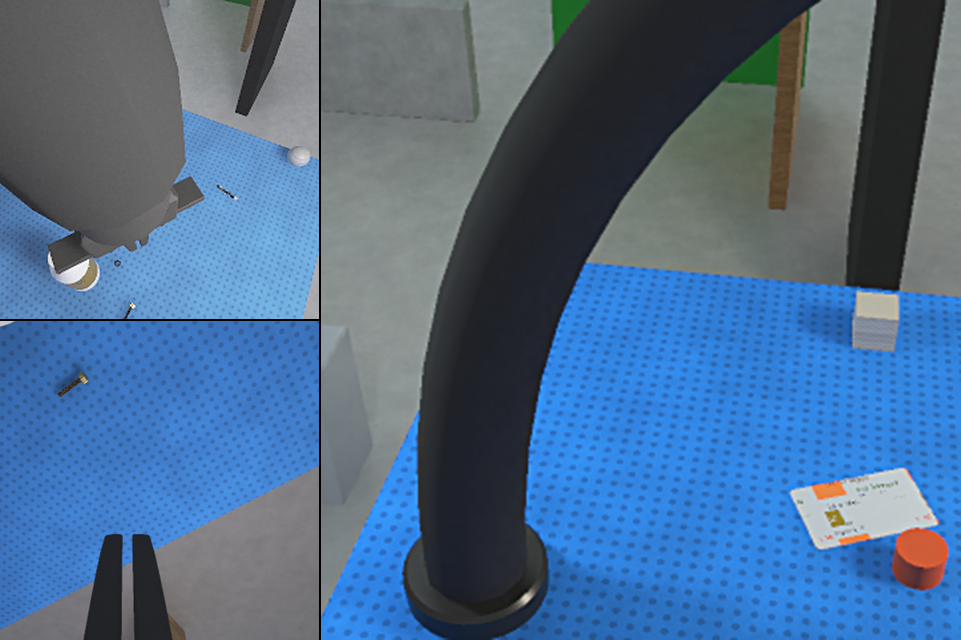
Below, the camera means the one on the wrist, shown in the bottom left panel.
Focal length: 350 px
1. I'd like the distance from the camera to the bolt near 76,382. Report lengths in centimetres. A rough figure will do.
33cm
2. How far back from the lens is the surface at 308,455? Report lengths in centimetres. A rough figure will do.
40cm
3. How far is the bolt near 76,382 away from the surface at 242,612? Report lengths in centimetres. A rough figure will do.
173cm
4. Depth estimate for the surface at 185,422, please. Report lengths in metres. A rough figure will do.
0.37m
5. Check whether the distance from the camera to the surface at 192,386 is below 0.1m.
Nope
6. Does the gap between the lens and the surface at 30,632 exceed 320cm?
Nope
